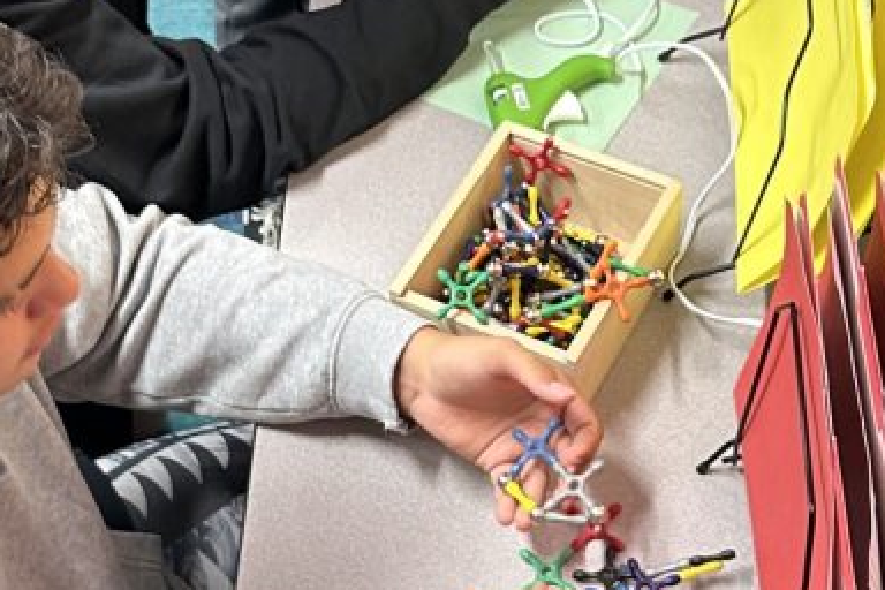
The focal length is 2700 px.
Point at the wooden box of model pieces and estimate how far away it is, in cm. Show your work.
Location: (547, 250)
Opposite edges: (392, 282), (676, 231)
Apparent size = sqrt((676 - 392)^2 + (282 - 231)^2) = 289 px
Real size: about 17.0 cm
Depth = focal length * real size / apparent size = 2700 * 17.0 / 289 = 158.8 cm
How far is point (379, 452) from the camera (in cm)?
154.7
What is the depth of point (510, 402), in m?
1.51
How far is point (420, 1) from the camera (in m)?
1.69
